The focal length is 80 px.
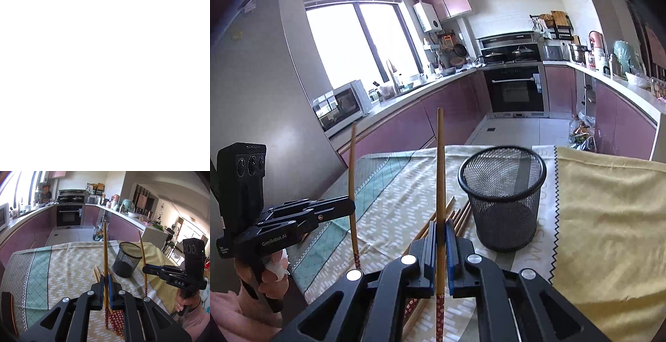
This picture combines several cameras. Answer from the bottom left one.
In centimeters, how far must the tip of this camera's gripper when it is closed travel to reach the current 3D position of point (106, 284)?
1.5

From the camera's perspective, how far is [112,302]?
0.070m

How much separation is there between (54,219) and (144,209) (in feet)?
12.790

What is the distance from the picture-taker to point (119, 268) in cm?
26.8

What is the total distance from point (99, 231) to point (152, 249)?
135.2 cm

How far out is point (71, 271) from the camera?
0.250 m

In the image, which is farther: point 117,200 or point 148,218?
point 117,200

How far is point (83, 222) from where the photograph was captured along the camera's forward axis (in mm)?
2289

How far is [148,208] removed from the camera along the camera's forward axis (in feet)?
10.906

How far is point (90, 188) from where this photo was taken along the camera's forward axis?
6.449 feet

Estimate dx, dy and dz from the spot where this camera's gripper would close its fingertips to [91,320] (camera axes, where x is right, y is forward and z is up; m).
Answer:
(-0.032, 0.019, -0.120)

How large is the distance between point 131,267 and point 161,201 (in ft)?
17.562

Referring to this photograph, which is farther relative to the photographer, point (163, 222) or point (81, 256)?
point (163, 222)

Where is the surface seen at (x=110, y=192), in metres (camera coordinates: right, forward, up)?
(0.161, 1.811, 1.864)

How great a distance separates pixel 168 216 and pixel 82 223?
5.657 m

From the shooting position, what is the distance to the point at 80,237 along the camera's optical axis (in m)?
1.939

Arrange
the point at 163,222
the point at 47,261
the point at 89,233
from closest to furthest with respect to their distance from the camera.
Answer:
the point at 47,261 < the point at 89,233 < the point at 163,222

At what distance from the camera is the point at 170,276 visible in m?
0.113

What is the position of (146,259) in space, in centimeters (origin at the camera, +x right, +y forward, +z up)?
(22.0, 39.9, -1.5)

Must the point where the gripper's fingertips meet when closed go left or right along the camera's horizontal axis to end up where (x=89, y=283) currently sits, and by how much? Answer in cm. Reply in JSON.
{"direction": "left", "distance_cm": 4.9}

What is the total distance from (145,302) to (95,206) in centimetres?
252.4

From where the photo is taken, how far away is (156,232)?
0.798 meters

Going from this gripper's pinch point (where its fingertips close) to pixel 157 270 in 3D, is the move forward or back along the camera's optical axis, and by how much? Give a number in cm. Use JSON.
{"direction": "forward", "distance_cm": 2.0}

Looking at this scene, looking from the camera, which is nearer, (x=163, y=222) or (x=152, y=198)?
(x=152, y=198)

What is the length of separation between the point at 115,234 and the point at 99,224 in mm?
908

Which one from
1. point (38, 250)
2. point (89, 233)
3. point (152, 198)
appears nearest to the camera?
point (38, 250)

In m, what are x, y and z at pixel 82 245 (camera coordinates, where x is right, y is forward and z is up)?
(-0.108, 0.369, 0.052)
